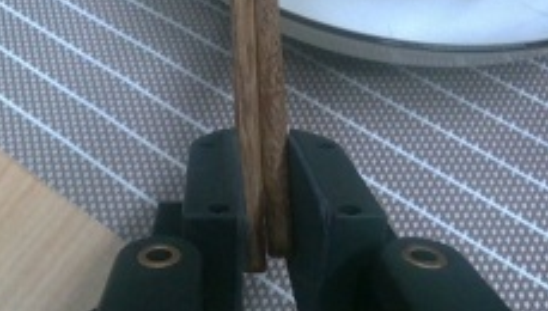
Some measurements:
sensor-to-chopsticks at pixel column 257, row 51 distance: 104 millimetres
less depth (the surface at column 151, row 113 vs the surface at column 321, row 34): The surface at column 321, row 34
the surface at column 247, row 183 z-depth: 98 millimetres
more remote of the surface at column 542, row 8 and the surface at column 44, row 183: The surface at column 542, row 8
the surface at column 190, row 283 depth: 66 millimetres
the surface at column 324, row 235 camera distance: 79 millimetres
